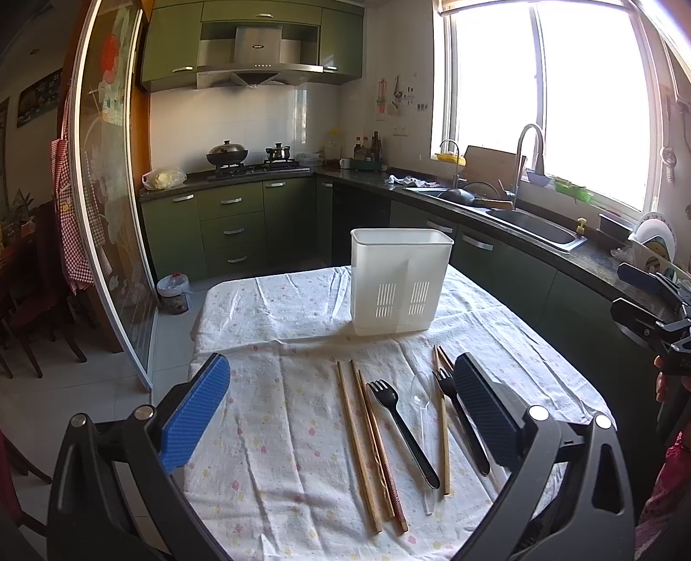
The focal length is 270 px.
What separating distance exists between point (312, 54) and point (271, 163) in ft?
3.34

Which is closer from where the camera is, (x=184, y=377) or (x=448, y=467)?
(x=448, y=467)

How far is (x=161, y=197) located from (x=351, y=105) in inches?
68.57

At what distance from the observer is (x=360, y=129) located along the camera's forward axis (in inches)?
80.80

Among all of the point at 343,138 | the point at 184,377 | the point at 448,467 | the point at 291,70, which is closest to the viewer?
the point at 448,467

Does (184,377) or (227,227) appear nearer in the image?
(184,377)

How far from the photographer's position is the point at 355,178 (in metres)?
1.52

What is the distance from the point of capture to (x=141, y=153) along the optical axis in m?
1.41

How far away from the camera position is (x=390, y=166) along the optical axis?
195.1cm

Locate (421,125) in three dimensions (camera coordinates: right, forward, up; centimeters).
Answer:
(52.0, 158.0, 105.3)

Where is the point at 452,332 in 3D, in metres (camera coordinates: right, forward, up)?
(0.183, 0.430, -0.089)

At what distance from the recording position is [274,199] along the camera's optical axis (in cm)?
181.5

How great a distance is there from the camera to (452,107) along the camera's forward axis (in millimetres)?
1423

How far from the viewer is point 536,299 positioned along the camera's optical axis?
2.193ft

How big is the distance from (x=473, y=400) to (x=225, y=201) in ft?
6.13

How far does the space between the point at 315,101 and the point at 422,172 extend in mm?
1274

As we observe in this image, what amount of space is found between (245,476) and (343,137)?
2.56 m

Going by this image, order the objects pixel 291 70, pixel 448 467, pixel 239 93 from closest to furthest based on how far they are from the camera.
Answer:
pixel 448 467 → pixel 291 70 → pixel 239 93

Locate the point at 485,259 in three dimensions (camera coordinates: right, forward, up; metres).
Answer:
(0.473, 0.824, 0.071)

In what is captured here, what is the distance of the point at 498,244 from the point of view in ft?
2.51

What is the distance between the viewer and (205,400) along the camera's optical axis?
85 millimetres

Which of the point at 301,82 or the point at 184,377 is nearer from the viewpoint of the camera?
the point at 184,377

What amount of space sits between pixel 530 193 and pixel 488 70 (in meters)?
0.83
